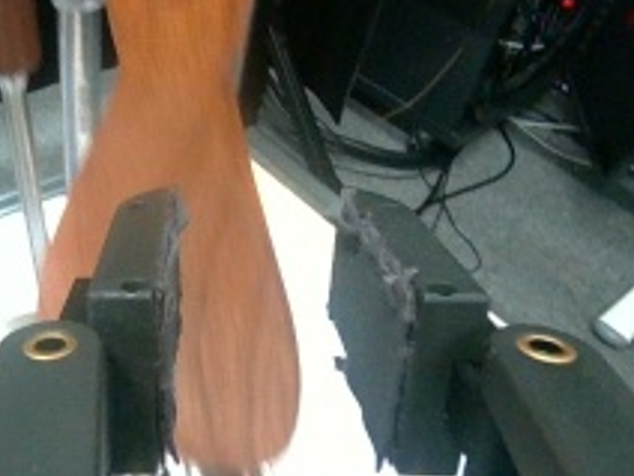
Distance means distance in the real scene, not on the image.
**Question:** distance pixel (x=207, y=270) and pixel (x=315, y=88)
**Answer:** 158.0cm.

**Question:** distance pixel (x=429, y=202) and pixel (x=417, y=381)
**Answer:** 157.4cm.

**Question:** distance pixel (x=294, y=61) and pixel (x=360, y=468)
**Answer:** 124.9cm.

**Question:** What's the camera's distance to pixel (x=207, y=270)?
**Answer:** 9.7cm.

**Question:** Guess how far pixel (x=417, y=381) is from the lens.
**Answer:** 8.2cm.

